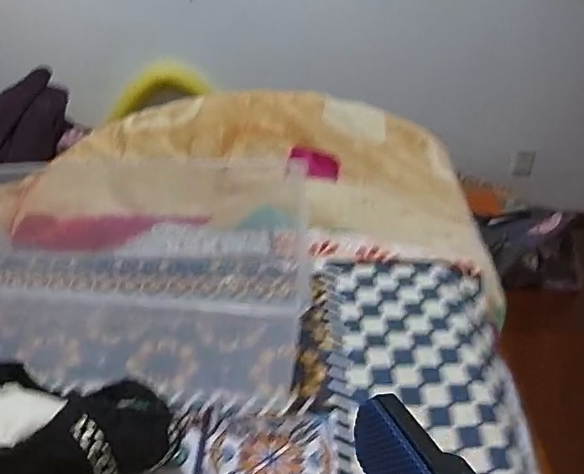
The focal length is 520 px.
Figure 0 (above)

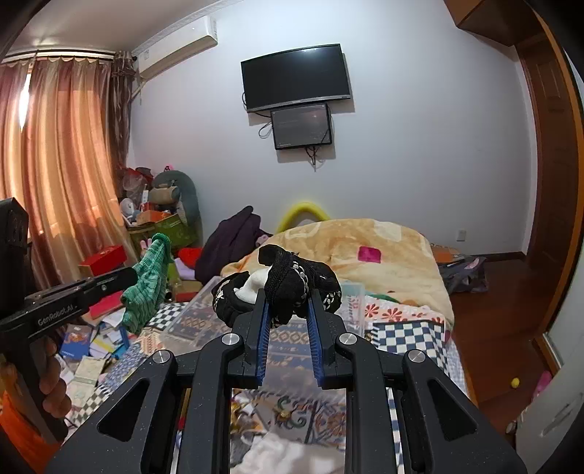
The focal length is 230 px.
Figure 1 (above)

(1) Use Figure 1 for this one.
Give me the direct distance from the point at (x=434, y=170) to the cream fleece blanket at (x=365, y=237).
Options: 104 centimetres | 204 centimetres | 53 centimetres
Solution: 104 centimetres
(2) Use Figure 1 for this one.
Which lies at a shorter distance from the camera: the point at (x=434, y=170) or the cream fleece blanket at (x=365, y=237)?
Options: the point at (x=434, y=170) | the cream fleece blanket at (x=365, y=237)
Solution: the cream fleece blanket at (x=365, y=237)
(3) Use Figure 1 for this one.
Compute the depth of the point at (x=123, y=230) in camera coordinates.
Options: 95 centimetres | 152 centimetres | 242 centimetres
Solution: 152 centimetres
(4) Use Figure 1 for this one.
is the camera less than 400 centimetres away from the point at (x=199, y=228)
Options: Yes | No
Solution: Yes
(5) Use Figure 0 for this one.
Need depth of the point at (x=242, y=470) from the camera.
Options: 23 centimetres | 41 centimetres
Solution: 23 centimetres
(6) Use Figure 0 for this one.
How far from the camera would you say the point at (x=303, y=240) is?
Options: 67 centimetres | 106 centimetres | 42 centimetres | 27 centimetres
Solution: 27 centimetres
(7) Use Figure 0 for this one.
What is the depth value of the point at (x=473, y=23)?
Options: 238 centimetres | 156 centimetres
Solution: 156 centimetres
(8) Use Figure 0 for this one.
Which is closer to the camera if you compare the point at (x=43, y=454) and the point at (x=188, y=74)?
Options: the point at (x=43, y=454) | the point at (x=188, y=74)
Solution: the point at (x=43, y=454)
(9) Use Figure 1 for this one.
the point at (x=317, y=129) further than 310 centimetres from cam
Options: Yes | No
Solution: No
